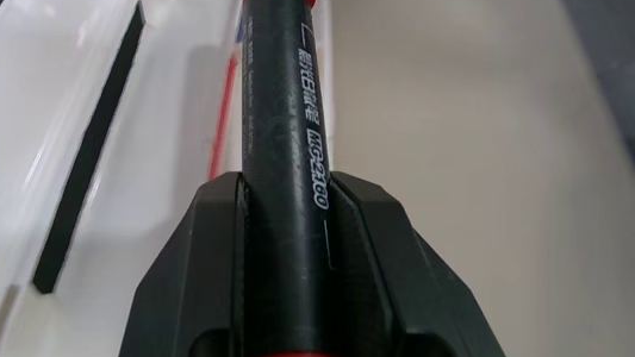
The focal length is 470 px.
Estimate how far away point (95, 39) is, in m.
0.189
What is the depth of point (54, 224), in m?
0.162
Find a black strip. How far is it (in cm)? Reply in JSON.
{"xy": [82, 170], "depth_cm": 17.8}
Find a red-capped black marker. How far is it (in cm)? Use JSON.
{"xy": [292, 331], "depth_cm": 7.4}
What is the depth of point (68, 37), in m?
0.176
